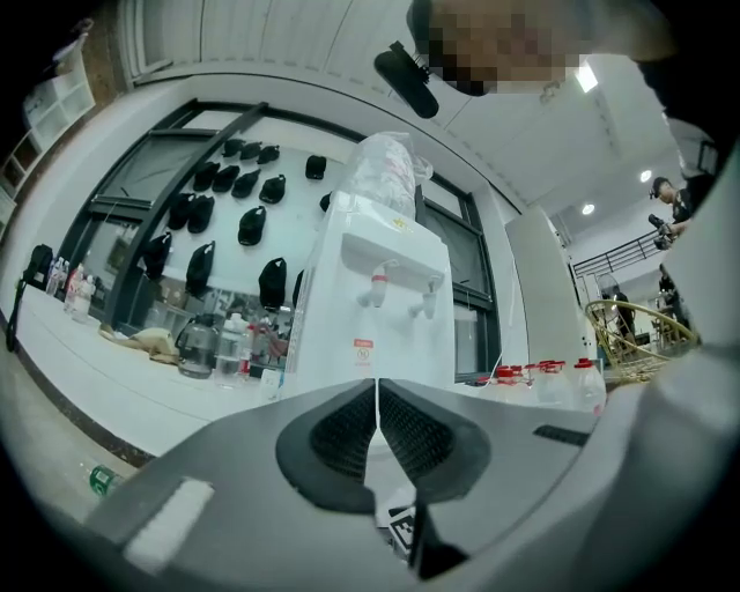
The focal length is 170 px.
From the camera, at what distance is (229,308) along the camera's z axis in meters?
0.71

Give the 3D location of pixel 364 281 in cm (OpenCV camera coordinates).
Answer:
(-1.4, -2.3, 30.1)

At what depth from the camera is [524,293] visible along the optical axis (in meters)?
1.22

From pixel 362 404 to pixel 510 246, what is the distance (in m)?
1.93

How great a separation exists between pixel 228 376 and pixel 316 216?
3.159ft

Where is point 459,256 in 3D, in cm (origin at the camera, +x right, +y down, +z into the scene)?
(78.2, -34.8, 146.1)

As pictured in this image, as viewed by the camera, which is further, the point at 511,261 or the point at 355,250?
the point at 511,261

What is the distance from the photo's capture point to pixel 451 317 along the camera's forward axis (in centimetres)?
35.4

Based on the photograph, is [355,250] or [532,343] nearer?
[355,250]

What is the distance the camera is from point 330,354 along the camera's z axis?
0.24 metres

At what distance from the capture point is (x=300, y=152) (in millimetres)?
1118

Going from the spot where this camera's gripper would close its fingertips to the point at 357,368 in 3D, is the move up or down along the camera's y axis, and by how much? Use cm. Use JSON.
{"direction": "down", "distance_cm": 5.8}

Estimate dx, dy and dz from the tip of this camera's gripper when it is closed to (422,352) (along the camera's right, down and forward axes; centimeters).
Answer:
(8.8, 5.8, 21.1)

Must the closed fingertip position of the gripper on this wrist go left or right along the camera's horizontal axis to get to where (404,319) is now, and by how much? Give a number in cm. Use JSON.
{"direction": "right", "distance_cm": 5.1}

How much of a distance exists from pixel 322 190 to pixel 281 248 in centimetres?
54.0

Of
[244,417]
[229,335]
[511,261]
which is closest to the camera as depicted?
[244,417]

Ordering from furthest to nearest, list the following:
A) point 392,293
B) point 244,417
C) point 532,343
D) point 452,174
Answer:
point 452,174 → point 532,343 → point 392,293 → point 244,417

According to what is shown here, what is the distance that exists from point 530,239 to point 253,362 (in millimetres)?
2201

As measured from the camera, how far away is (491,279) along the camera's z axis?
151.7 centimetres

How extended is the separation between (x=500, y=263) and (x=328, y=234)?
5.910 ft

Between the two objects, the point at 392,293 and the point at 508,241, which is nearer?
the point at 392,293

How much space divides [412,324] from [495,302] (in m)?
1.55

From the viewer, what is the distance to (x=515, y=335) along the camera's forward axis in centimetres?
121.2

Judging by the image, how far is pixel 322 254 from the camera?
24.1cm

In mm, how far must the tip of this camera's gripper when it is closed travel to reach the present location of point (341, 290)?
183

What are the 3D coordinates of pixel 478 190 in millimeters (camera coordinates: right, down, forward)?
(1355, -1348, 1853)

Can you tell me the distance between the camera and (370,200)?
1.034 ft
